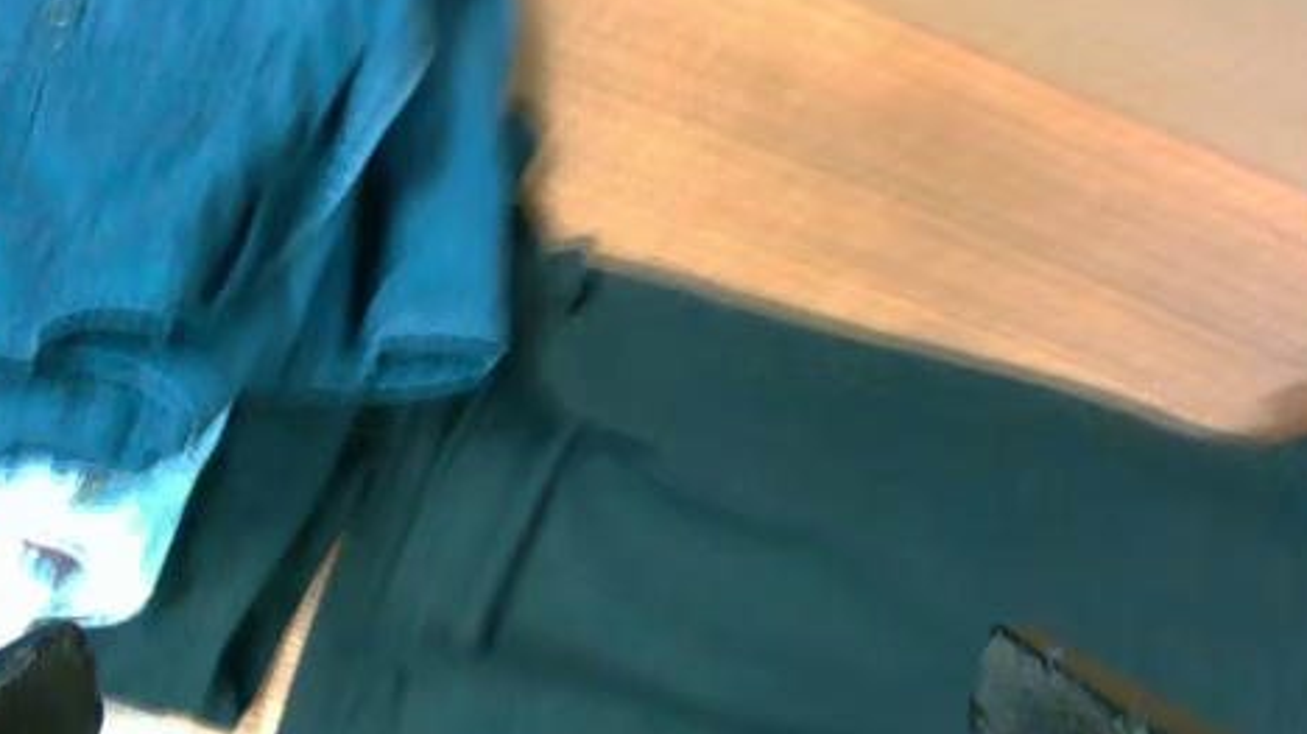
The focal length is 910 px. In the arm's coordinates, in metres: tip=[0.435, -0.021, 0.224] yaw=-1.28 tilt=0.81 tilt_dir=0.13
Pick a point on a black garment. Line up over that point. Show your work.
Black garment: at (693, 545)
Spot straight below the gripper: (419, 670)
Error right in the image ≈ 0.098 m
Error up in the image ≈ 0.045 m
Image right, in the arm's axes = (cos(yaw), sin(yaw)) = (cos(-1.28), sin(-1.28)) = (0.287, -0.958)
Image up, in the arm's axes = (-sin(yaw), cos(yaw)) = (0.958, 0.287)
Move = error right * image right + error up * image up = 0.098 * (0.287, -0.958) + 0.045 * (0.958, 0.287) = (0.071, -0.081) m
Target = tip + move = (0.435, -0.021) + (0.071, -0.081) = (0.506, -0.102) m
Length of the move = sqrt(0.071^2 + (-0.081)^2) = 0.108 m
Already lined up (within 0.02 m)? 0.108 >= 0.02, so no
